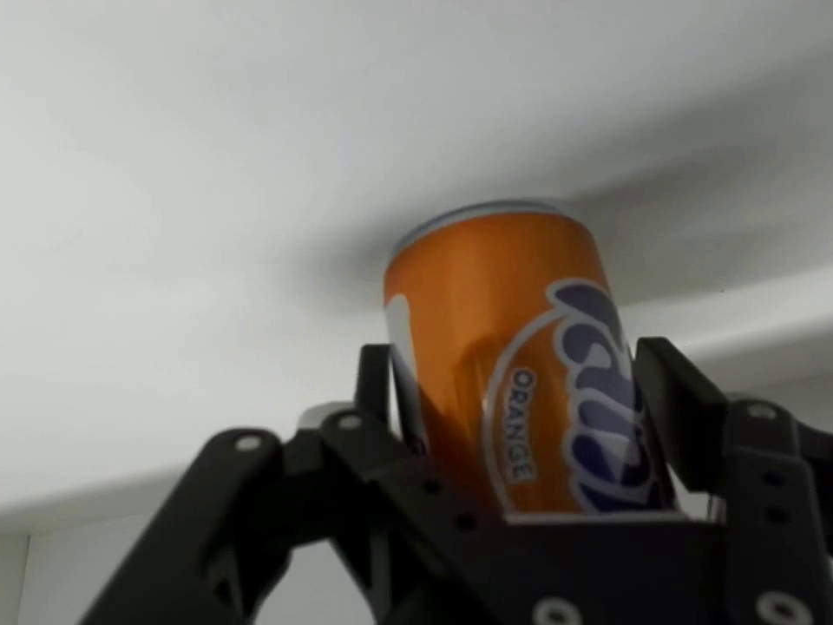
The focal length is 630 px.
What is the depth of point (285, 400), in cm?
24.6
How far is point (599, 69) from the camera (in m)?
0.112
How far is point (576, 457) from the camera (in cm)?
12.6
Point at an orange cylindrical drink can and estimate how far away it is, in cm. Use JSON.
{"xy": [519, 351], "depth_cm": 13.3}
